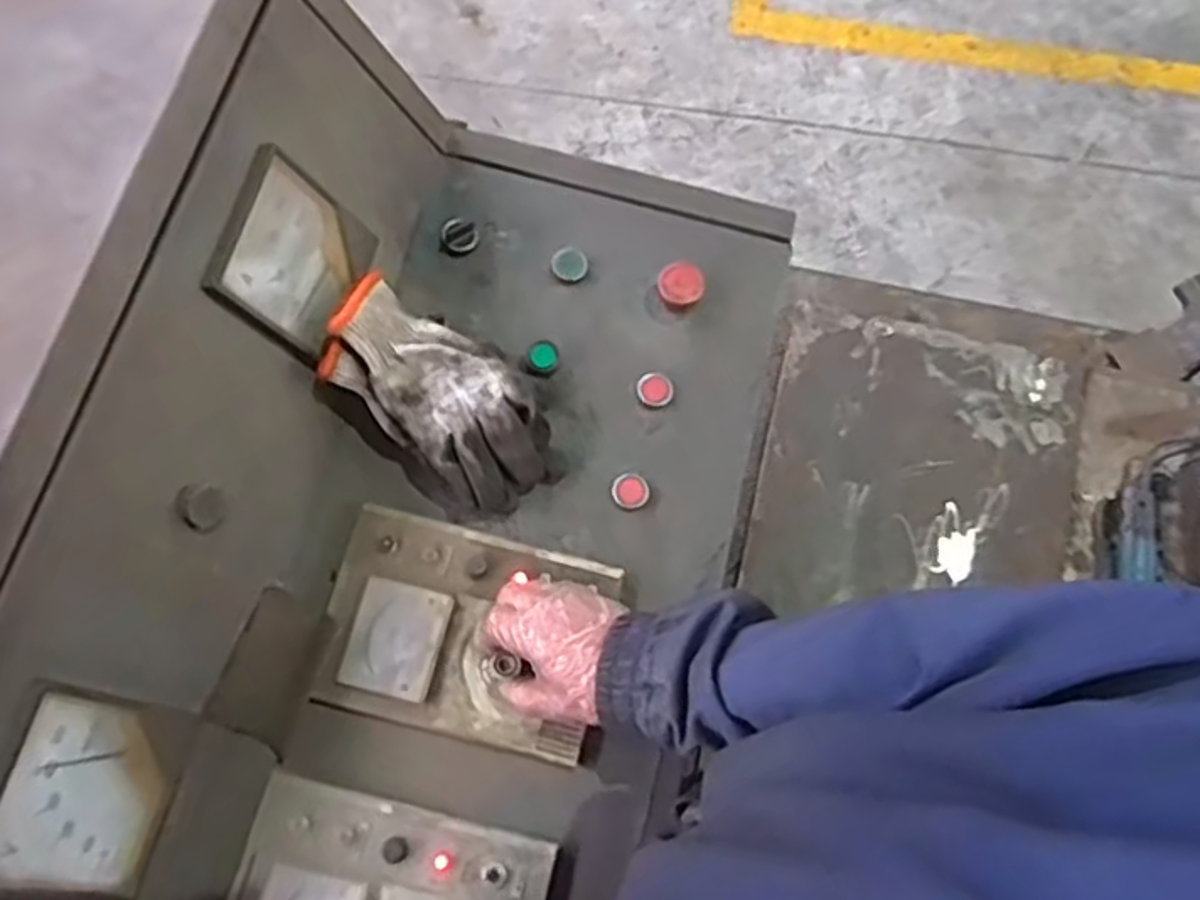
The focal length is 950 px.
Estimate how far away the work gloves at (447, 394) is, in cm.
73.5
